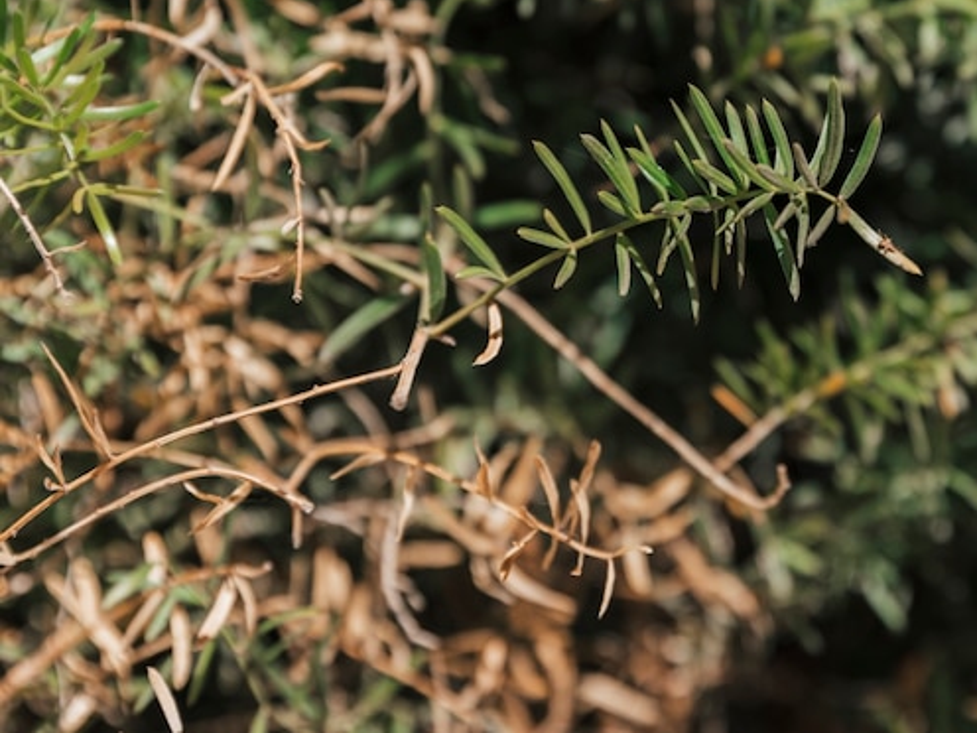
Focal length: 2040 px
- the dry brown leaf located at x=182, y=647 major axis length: 0.7 inches
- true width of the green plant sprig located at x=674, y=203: 1.5 inches
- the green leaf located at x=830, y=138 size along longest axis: 0.8 inches
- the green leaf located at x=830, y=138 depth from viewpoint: 14.6 inches
